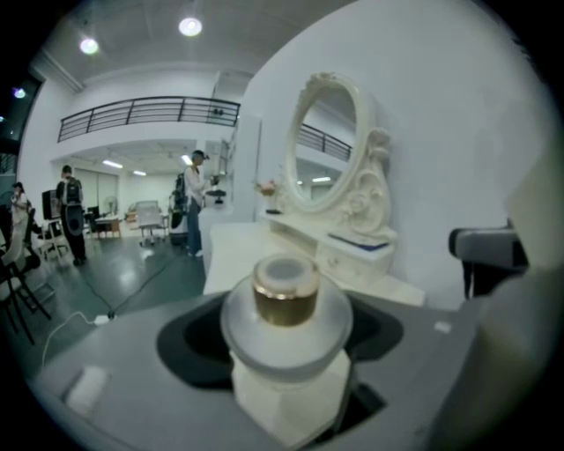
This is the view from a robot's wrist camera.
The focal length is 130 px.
> Quick one: depth of the spot at pixel 311,143 in centimeters?
62.8 centimetres.
> Report the depth value at the tabletop at 235,252. [centimeters]
43.1 centimetres.
> distance from camera to the spot at pixel 360,144 in centimeters?
32.9 centimetres.
